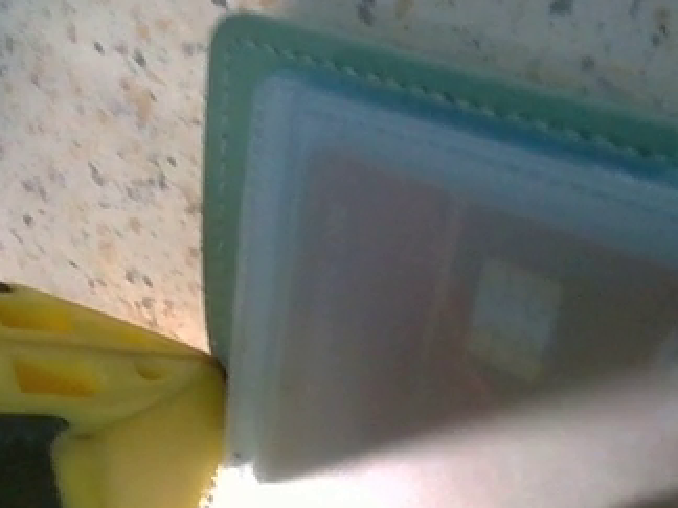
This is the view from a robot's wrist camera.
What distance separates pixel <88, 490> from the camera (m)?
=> About 0.090 m
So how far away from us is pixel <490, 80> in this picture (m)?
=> About 0.090 m
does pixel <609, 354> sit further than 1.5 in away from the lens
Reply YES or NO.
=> YES
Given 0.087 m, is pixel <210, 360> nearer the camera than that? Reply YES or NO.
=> NO
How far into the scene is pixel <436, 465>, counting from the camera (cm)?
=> About 9.3 cm
